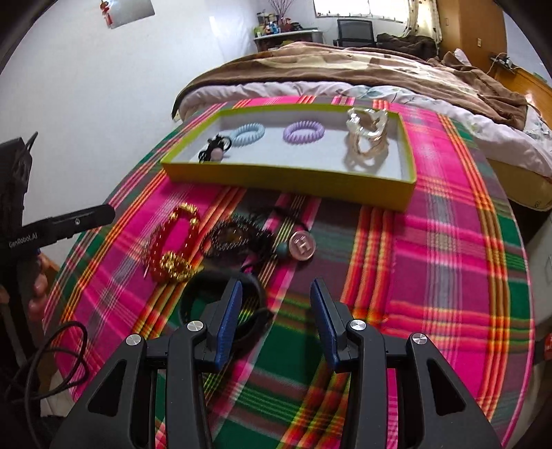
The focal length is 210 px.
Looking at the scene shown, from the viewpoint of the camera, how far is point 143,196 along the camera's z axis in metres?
0.25

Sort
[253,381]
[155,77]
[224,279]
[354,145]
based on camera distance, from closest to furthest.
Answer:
[253,381] → [224,279] → [354,145] → [155,77]

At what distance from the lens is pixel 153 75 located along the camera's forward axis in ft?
3.34

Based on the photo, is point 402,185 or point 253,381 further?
point 402,185

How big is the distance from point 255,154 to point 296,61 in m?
0.89

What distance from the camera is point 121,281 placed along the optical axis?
0.563ft

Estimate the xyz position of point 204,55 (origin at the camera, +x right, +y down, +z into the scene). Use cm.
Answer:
(-62.2, -156.0, 131.6)

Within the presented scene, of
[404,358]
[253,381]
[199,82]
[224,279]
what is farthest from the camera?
[199,82]

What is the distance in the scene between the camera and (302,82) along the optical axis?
0.58 m

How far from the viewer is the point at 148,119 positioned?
3.749ft

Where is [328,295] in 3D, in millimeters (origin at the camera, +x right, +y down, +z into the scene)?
(27, 31, 99)

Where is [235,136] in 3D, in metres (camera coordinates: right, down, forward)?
(-0.056, -0.137, 0.281)

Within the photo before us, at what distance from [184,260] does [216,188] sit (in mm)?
93

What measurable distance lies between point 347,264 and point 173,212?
17.7 cm

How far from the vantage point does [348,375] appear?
0.322ft

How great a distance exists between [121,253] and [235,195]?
147mm

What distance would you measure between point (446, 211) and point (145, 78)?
1694mm

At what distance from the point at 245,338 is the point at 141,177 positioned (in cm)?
30.5

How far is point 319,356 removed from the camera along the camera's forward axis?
11.0 centimetres

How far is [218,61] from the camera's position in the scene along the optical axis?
1.49 meters

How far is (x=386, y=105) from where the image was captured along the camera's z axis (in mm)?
293

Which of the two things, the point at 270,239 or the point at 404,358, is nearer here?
the point at 404,358

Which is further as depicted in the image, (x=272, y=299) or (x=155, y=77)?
(x=155, y=77)
